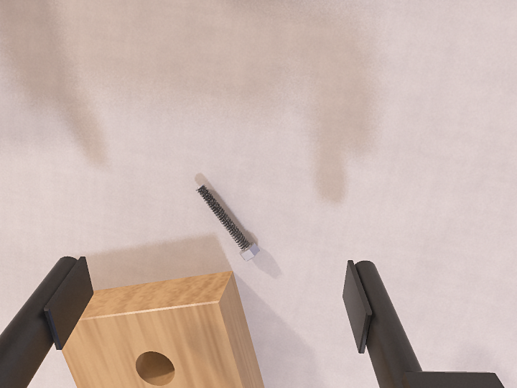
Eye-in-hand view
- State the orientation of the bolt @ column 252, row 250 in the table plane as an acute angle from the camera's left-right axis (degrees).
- 53 deg
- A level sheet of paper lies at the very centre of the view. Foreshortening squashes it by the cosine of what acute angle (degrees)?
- 19 deg
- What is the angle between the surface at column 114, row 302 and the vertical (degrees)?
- 0 deg
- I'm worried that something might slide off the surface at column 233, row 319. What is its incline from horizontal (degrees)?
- 90 deg
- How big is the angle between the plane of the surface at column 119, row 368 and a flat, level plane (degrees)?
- 0 deg
